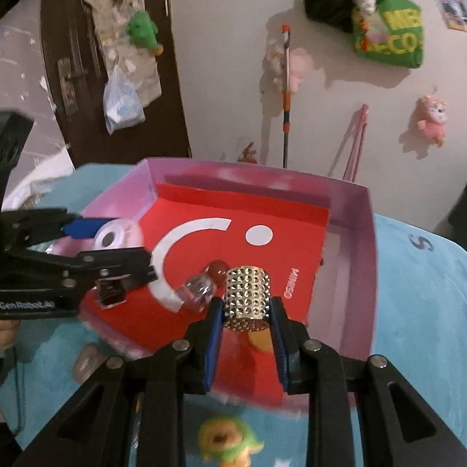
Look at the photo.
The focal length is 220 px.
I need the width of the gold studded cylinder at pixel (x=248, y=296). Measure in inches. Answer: 0.9in.
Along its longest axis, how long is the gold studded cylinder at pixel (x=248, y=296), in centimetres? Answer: 3.6cm.
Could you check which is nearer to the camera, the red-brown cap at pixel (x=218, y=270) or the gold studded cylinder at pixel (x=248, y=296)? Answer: The gold studded cylinder.
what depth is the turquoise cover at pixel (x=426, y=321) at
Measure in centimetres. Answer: 17.2cm.
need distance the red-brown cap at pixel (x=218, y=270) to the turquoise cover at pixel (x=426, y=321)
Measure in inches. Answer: 9.2in.
